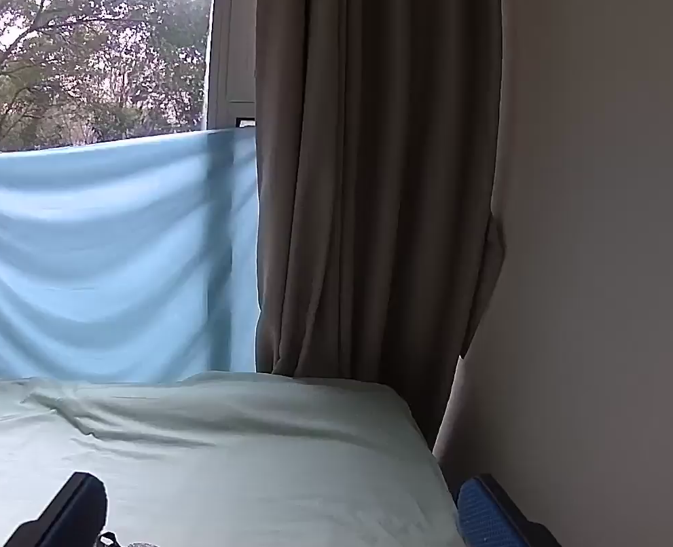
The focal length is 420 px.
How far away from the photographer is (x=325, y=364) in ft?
3.338

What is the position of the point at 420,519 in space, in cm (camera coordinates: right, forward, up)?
(16.2, 64.0, -42.4)

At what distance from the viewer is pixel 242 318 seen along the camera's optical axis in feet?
3.762

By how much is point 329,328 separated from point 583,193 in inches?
25.16

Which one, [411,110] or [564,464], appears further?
[411,110]

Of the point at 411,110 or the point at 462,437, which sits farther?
the point at 462,437

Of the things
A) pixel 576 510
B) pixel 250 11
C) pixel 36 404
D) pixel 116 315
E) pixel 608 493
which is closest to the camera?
pixel 608 493

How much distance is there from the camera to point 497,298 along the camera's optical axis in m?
0.914

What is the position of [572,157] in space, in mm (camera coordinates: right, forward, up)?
(432, 662, 231)

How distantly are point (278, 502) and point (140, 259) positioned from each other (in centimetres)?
74.1

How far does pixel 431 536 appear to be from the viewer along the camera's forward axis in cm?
60.3

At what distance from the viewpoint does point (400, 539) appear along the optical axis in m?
0.594

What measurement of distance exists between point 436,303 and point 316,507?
0.559 m

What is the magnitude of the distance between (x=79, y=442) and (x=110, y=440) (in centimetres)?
7.3

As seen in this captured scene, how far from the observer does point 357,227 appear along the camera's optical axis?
942 mm

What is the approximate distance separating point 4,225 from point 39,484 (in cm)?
75.5

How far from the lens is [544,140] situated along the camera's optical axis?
2.436 feet

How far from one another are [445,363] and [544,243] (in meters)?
0.435

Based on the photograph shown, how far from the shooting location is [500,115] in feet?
2.942

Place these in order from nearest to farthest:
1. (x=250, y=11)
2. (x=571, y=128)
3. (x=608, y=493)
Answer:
(x=608, y=493)
(x=571, y=128)
(x=250, y=11)

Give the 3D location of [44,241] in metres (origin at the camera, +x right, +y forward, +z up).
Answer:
(-0.800, 0.968, 0.128)

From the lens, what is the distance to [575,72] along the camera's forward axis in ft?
2.030
